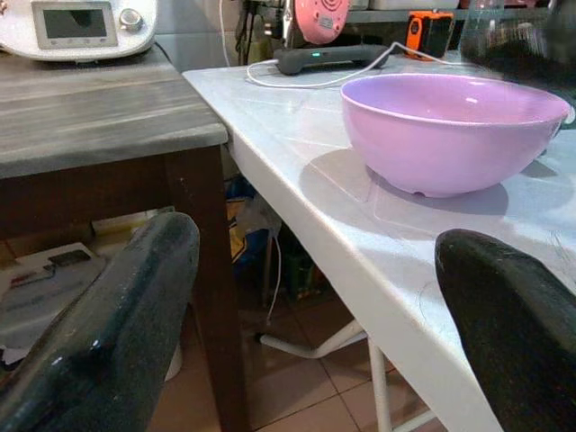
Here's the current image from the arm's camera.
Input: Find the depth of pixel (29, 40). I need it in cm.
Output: 60.0 cm
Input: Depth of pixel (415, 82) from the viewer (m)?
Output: 0.308 m
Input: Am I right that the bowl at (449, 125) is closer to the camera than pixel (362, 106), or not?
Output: yes
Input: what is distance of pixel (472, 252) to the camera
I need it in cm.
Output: 8.4 cm
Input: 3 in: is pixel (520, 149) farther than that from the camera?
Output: yes
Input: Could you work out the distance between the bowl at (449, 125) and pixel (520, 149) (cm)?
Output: 4.7 cm
